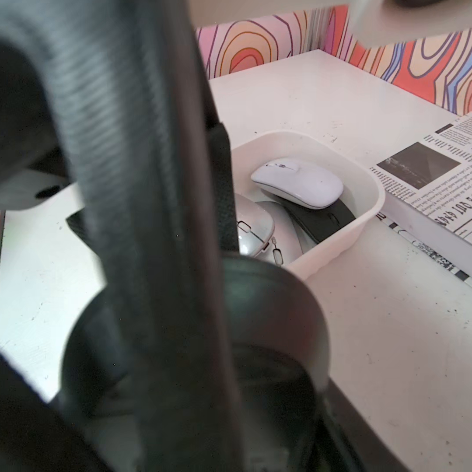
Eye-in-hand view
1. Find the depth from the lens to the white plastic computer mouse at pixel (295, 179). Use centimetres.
around 35 centimetres
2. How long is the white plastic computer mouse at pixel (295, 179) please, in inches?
around 4 inches
